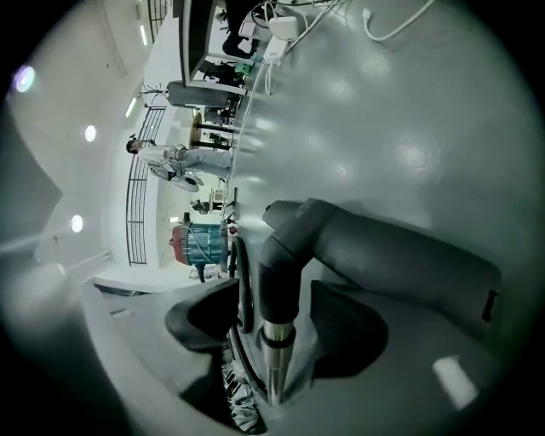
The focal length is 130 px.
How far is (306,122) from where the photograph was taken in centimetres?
18.5

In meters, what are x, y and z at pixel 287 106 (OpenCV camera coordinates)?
(0.032, -0.258, 0.244)

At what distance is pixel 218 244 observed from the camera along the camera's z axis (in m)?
0.820

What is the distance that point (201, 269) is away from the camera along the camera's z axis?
0.873 meters

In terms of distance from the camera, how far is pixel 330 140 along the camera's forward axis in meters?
0.141

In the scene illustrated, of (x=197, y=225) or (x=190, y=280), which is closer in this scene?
(x=197, y=225)

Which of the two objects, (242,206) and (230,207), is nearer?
(242,206)

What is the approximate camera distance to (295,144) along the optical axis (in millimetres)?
218

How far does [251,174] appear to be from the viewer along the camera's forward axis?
1.700ft

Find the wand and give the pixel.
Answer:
(275, 365)

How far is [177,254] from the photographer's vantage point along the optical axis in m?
0.742

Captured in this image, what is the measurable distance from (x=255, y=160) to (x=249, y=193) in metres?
0.136

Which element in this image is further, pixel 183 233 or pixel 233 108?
pixel 233 108

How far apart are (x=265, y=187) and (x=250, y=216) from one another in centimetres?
17.5

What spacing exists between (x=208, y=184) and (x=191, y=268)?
12.311ft

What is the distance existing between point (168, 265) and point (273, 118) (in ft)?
18.251

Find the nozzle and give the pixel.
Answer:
(391,251)

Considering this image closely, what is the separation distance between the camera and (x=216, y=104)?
279.2 centimetres

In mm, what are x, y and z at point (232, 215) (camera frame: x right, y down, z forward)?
(-323, -9, 996)
